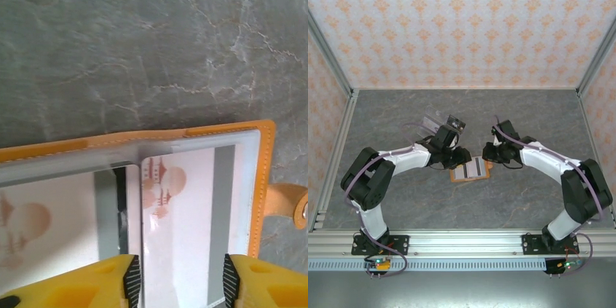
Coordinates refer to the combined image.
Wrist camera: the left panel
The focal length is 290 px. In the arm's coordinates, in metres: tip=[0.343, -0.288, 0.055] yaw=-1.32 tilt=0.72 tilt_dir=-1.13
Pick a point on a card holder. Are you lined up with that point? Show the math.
Card holder: at (263, 182)
Going straight down, the gripper lands at: (134, 231)
Error right in the picture ≈ 0.084 m
Error up in the picture ≈ -0.002 m
Picture right, in the arm's axes = (cos(yaw), sin(yaw)) = (cos(-1.32), sin(-1.32)) = (0.248, -0.969)
Picture up, in the arm's axes = (-sin(yaw), cos(yaw)) = (0.969, 0.248)
Move = error right × picture right + error up × picture up = 0.084 × (0.248, -0.969) + (-0.002) × (0.969, 0.248) = (0.019, -0.082) m
Target = tip + move = (0.343, -0.288) + (0.019, -0.082) = (0.362, -0.370) m
Length of the move = √(0.019² + (-0.082)²) = 0.084 m
Lined up (within 0.02 m)? 0.084 ≥ 0.02, so no
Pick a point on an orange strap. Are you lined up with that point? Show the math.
Orange strap: at (289, 205)
Going straight down, the gripper lands at: (134, 231)
Error right in the picture ≈ 0.088 m
Error up in the picture ≈ -0.012 m (as if seen from straight overhead; perspective puts the point's pixel above the landing spot)
Picture right, in the arm's axes = (cos(yaw), sin(yaw)) = (cos(-1.32), sin(-1.32)) = (0.248, -0.969)
Picture up, in the arm's axes = (-sin(yaw), cos(yaw)) = (0.969, 0.248)
Move = error right × picture right + error up × picture up = 0.088 × (0.248, -0.969) + (-0.012) × (0.969, 0.248) = (0.010, -0.088) m
Target = tip + move = (0.343, -0.288) + (0.010, -0.088) = (0.353, -0.376) m
Length of the move = √(0.010² + (-0.088)²) = 0.089 m
Lined up (within 0.02 m)? 0.089 ≥ 0.02, so no
